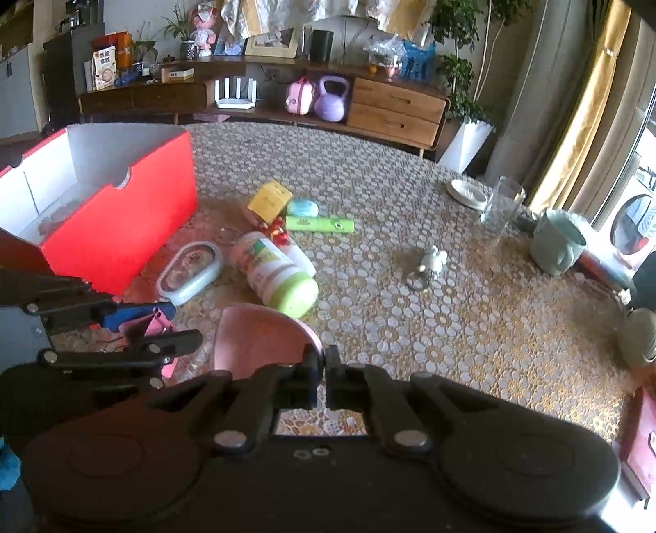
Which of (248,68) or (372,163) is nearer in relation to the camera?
(372,163)

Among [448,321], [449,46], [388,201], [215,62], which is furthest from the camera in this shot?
[215,62]

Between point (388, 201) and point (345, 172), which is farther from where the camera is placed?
point (345, 172)

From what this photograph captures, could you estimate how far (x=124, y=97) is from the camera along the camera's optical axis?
1465 millimetres

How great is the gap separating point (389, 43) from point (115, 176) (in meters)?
1.60

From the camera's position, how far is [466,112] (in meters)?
1.33

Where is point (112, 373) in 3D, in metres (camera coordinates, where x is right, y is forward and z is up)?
(-0.101, 0.117, -0.045)

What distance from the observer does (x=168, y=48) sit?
1482 millimetres

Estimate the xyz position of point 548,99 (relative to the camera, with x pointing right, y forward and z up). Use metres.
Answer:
(1.201, 1.067, 0.953)

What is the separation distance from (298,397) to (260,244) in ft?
0.63

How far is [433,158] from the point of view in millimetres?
1683

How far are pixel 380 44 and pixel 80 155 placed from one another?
62.16 inches

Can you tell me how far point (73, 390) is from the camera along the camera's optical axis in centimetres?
9.1

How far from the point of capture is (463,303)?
0.32 m

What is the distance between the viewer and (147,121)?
177.7cm

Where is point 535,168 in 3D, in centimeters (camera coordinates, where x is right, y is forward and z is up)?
(117.6, 129.7, 61.2)

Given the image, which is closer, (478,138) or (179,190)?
(179,190)

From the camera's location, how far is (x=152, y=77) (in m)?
1.48

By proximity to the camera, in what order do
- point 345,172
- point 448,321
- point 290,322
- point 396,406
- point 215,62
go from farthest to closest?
point 215,62, point 345,172, point 448,321, point 290,322, point 396,406

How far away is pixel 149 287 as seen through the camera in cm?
27.2

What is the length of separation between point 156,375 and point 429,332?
0.796 ft

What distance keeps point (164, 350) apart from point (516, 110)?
1.89 metres

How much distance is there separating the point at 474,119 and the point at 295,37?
45.49 inches
